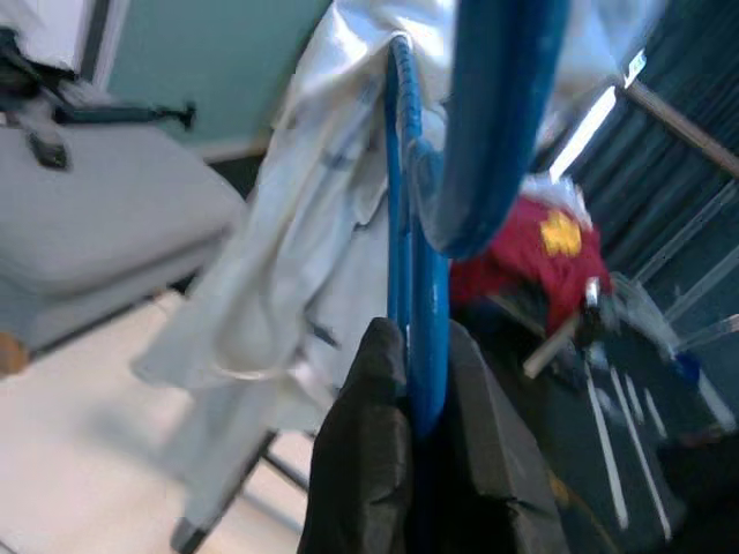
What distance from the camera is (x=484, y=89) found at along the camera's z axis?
0.085 m

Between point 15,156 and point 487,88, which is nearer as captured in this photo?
point 487,88

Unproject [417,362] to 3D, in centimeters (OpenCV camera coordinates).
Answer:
(0.6, 1.2, 6.8)

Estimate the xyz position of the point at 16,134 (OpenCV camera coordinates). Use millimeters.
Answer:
(-605, -245, 787)

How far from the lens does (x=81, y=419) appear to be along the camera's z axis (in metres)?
0.834

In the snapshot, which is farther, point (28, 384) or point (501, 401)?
point (28, 384)

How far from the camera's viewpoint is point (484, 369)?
2.83 inches

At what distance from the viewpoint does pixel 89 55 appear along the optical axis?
1.116 meters

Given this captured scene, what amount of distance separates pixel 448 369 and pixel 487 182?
0.036m

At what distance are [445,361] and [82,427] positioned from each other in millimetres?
959

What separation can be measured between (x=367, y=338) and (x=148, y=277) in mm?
943

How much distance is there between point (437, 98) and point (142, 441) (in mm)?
917

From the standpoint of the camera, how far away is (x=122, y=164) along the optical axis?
35.25 inches

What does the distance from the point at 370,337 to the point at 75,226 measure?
0.827 meters

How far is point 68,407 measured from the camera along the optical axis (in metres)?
0.839

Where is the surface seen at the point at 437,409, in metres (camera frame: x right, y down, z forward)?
(0.009, 0.019, 0.066)

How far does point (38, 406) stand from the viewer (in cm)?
81.8

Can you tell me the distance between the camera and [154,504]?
31.39 inches

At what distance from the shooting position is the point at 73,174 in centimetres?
80.1

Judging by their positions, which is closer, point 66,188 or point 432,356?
point 432,356

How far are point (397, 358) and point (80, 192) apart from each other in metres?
0.883
